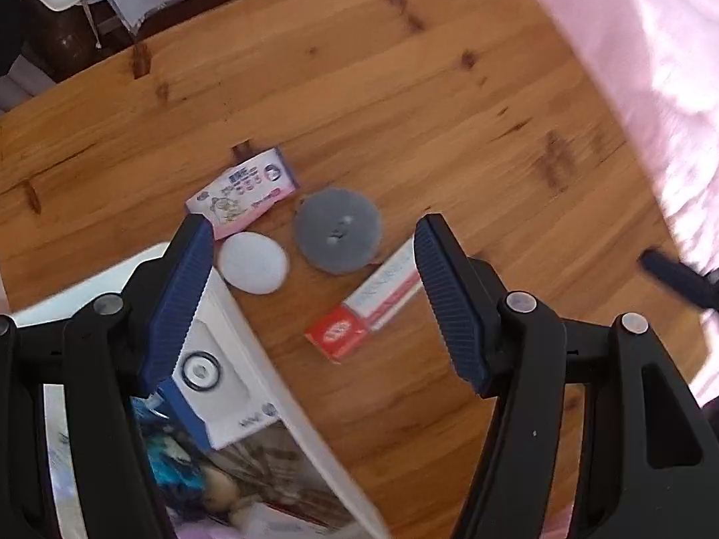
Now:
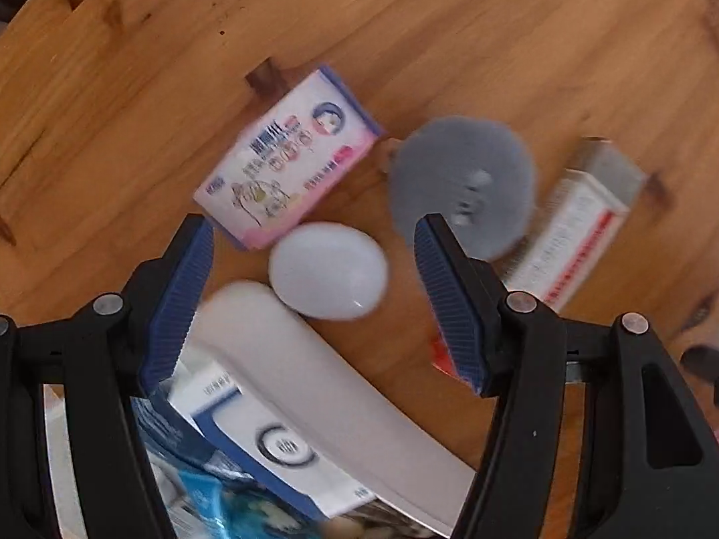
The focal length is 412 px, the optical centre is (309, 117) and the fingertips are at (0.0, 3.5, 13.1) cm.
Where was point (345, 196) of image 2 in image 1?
[272, 220]
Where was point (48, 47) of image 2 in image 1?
[113, 95]
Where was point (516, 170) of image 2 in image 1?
[374, 225]
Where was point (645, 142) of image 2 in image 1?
[470, 232]
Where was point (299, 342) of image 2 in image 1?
[225, 305]
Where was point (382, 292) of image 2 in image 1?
[281, 284]
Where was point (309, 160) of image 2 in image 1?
[258, 191]
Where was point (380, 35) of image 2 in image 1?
[313, 140]
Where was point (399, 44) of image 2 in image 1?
[322, 147]
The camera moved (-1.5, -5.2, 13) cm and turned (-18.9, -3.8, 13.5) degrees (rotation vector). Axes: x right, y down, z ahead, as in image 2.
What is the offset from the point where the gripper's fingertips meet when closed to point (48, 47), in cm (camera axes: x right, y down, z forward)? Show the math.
Match in image 1: (113, 95)
Lens distortion: too large to triangulate
Depth ≈ 20.6 cm
Right of the camera ≈ -15.5 cm
Down from the camera ≈ -4.1 cm
From the fingertips = (right, down, depth) − fingertips = (-15.5, -4.1, 20.6) − (0.0, 3.5, 13.1) = (-15.5, -7.6, 7.5) cm
Would the fingertips close on that exact spot? no
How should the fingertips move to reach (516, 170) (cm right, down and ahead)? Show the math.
Match in image 1: (374, 225)
Lens distortion: too large to triangulate
Depth ≈ 14.7 cm
Right of the camera ≈ 8.2 cm
Down from the camera ≈ 2.1 cm
From the fingertips = (right, down, depth) − fingertips = (8.2, 2.1, 14.7) − (0.0, 3.5, 13.1) = (8.2, -1.4, 1.6) cm
Would the fingertips close on that exact spot? no
